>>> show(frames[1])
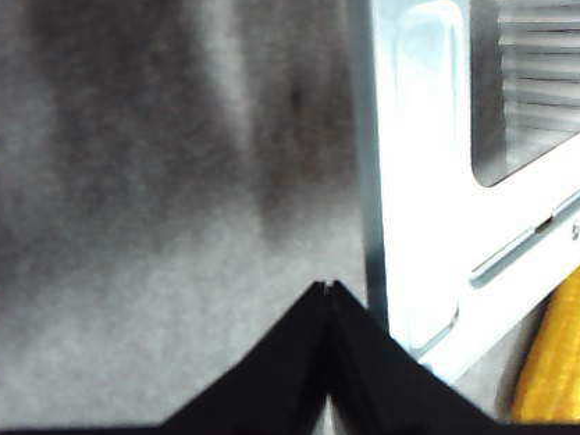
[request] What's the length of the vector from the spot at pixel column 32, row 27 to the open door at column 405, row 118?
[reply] 6.5 cm
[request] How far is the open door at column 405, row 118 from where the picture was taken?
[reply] 11.1 cm
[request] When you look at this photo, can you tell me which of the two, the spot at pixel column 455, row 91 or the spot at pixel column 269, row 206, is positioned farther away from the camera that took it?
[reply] the spot at pixel column 269, row 206
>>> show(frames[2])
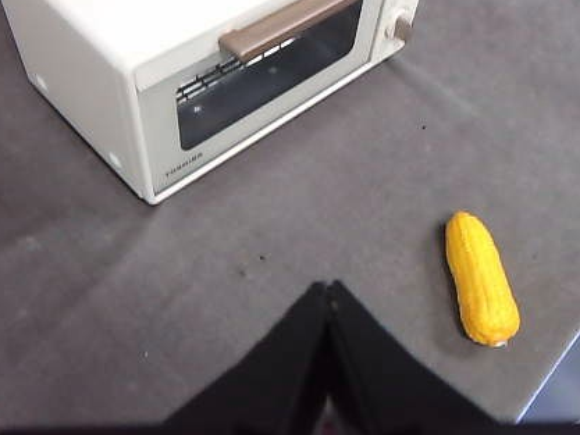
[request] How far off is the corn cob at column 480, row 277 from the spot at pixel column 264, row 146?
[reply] 25.5 cm
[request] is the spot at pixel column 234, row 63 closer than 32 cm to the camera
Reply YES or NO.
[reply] NO
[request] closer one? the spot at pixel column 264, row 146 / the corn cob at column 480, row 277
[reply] the corn cob at column 480, row 277
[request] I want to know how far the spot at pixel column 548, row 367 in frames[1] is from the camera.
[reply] 28.2 cm
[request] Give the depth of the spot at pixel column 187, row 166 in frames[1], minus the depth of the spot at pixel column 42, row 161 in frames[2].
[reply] -49.3 cm
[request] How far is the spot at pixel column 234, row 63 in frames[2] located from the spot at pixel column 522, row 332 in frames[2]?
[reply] 34.8 cm
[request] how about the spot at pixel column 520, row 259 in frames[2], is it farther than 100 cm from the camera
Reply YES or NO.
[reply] NO
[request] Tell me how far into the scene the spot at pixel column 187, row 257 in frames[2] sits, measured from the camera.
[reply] 58.3 cm
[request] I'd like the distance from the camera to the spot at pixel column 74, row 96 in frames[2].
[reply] 55.8 cm
